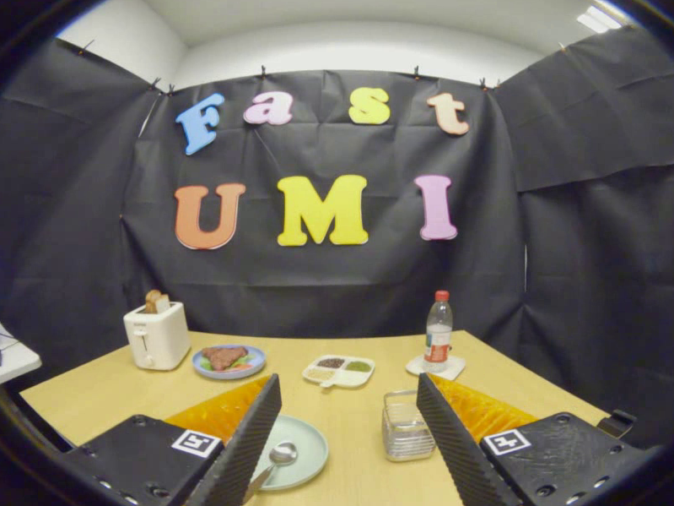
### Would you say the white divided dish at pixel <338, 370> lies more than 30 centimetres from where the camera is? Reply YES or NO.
YES

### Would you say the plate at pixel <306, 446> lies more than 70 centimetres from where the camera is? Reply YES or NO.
NO

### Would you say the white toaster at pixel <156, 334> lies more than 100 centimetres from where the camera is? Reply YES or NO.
NO

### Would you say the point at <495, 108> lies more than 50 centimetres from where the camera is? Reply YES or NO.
YES

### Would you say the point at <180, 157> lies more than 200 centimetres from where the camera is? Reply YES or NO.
NO

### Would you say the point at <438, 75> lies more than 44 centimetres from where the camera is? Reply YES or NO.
YES

